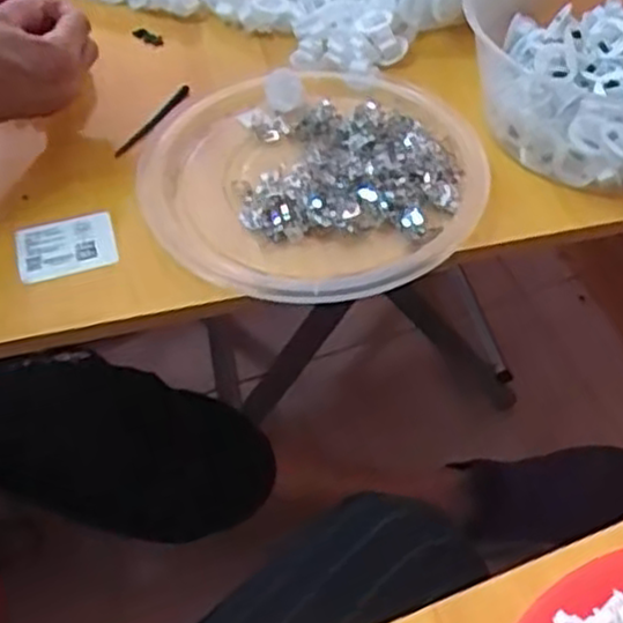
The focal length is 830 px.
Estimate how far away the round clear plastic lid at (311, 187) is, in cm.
58.7
